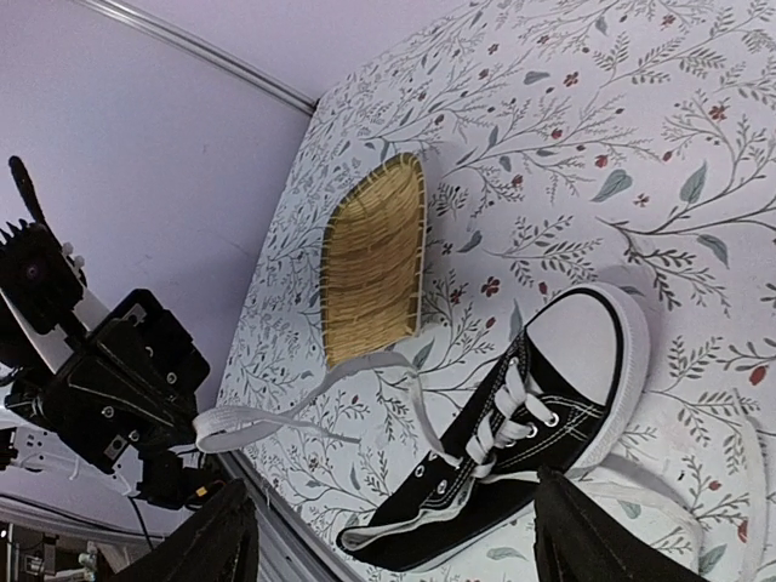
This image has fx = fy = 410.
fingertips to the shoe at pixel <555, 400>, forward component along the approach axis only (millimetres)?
97 mm

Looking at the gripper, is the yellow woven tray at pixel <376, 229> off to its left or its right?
Left

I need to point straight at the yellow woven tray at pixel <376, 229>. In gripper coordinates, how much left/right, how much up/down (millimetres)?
14 mm to the left, 47 mm down

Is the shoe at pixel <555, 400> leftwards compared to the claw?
Nope

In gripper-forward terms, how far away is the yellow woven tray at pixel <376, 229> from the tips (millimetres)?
376 mm

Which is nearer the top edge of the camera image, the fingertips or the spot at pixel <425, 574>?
The fingertips

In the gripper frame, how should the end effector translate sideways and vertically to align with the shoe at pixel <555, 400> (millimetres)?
88 mm to the right, 54 mm down

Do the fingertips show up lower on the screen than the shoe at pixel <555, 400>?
Yep

